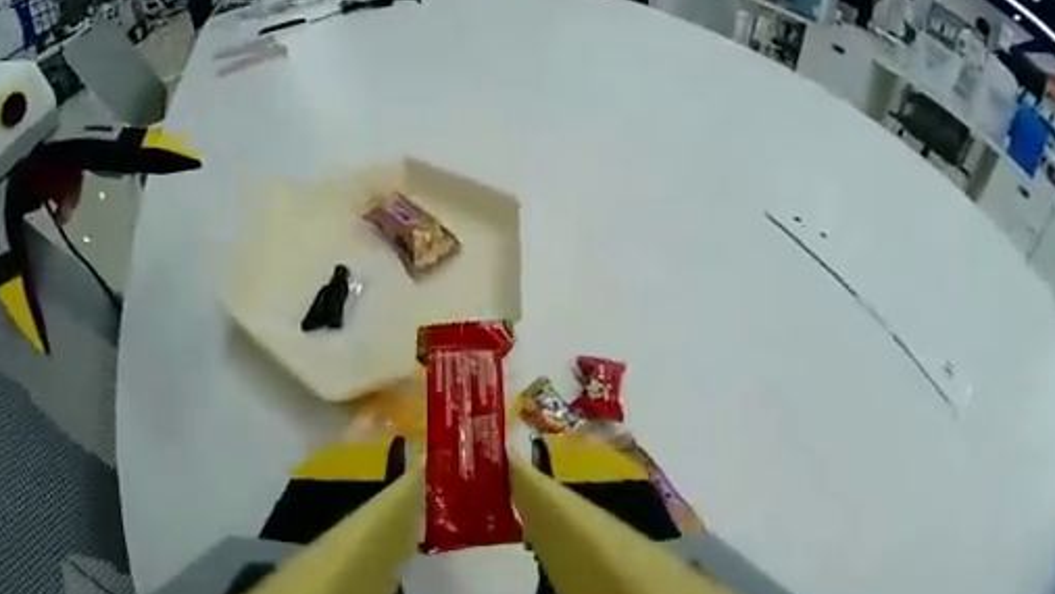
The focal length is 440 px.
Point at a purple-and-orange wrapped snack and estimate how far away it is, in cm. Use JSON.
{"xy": [409, 232], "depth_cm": 31.0}
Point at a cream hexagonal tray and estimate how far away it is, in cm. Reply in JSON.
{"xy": [278, 305], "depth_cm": 28.6}
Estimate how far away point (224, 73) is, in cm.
68.5
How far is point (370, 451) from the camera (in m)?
0.097
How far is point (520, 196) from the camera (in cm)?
38.0
